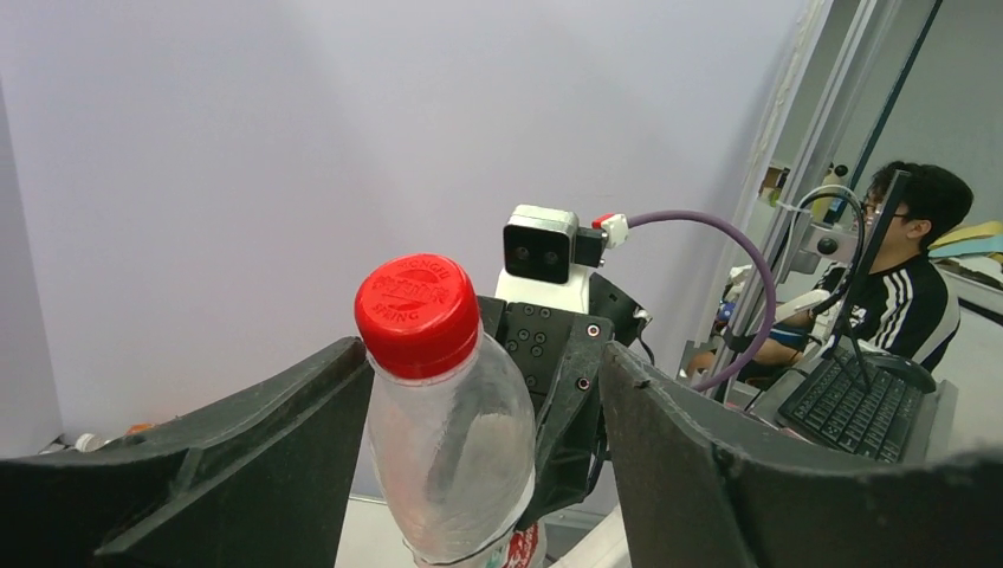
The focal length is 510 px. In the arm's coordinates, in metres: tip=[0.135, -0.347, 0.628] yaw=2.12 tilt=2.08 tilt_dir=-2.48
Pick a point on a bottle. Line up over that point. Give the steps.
Bottle: at (451, 420)
Going straight down, the gripper lands at: (476, 370)
Offset right in the picture: about -0.005 m
Offset up in the picture: about -0.011 m
Picture right, in the arm's axes = (cos(yaw), sin(yaw)) = (cos(2.12), sin(2.12)) = (-0.522, 0.853)
Picture up, in the arm's axes = (-sin(yaw), cos(yaw)) = (-0.853, -0.522)
Move = offset right * picture right + offset up * picture up = -0.005 * (-0.522, 0.853) + (-0.011) * (-0.853, -0.522) = (0.012, 0.001) m
Target = tip + move = (0.135, -0.347) + (0.012, 0.001) = (0.147, -0.346) m
Length of the move = sqrt(0.012^2 + 0.001^2) = 0.012 m
Lined up already (within 0.02 m)? 0.012 < 0.02, so yes
